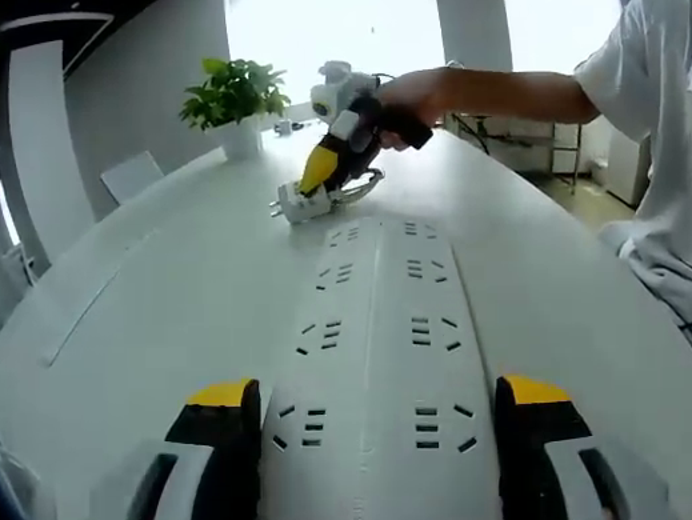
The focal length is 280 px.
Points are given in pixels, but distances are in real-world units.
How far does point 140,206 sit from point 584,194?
287.1 cm

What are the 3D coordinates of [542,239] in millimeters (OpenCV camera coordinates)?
(168, -17, 201)

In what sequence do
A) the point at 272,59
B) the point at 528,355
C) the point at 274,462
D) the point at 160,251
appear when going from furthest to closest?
the point at 272,59 > the point at 160,251 > the point at 528,355 > the point at 274,462

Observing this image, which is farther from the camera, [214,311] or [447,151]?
[447,151]

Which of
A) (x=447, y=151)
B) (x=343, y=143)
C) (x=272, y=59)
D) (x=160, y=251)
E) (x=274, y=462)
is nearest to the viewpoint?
(x=274, y=462)

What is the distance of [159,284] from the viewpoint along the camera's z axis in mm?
258

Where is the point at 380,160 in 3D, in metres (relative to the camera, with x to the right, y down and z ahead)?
(0.060, -0.176, 0.475)

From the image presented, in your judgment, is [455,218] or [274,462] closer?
[274,462]

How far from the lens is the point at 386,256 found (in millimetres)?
175

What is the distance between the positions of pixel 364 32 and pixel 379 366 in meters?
2.47

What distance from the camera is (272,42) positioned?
176.0cm

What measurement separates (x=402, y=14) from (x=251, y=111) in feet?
6.30

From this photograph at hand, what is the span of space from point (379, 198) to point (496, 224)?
0.14m

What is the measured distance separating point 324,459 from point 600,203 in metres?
2.59

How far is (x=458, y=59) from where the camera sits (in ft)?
5.70

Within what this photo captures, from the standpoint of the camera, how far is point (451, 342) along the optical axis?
0.398 ft

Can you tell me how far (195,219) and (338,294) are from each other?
0.36 metres

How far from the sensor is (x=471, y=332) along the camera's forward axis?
0.13 meters

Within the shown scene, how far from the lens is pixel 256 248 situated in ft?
0.92

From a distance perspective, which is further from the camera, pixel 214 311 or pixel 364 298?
pixel 214 311

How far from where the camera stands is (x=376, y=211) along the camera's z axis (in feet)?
0.98

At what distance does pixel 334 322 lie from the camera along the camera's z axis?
5.42 inches

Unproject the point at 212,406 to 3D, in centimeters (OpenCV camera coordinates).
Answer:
(-5.0, 5.3, 8.5)
